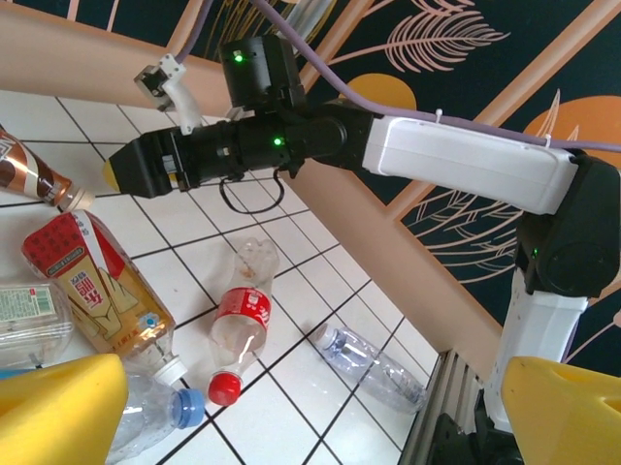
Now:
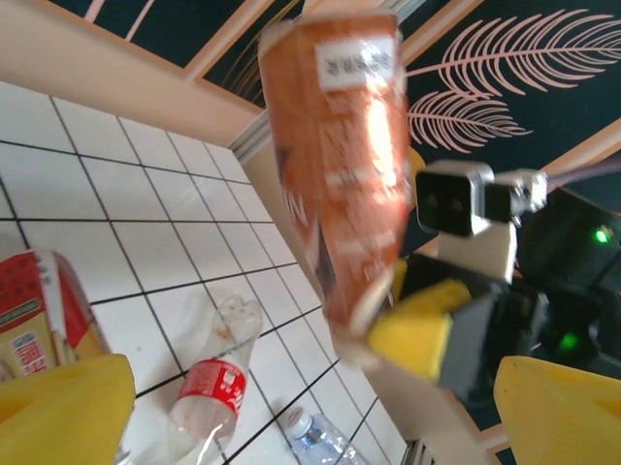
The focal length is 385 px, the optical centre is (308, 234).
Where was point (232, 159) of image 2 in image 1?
hidden
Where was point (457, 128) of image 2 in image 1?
[436, 47]
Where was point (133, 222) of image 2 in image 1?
hidden
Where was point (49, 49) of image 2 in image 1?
[45, 54]
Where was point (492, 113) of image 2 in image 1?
[468, 25]
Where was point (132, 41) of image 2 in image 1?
[113, 30]
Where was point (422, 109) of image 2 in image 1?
[399, 37]
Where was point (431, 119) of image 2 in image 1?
[409, 45]
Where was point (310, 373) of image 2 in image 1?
[334, 300]
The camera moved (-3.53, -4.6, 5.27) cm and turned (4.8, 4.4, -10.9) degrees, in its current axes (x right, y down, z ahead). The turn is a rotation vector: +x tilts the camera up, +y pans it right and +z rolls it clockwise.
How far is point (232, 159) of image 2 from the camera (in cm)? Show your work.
Same point in image 1: hidden, so can't triangulate
Estimated depth ≈ 83.2 cm
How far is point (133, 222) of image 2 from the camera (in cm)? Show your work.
Same point in image 1: hidden, so can't triangulate
Estimated depth ≈ 48.4 cm
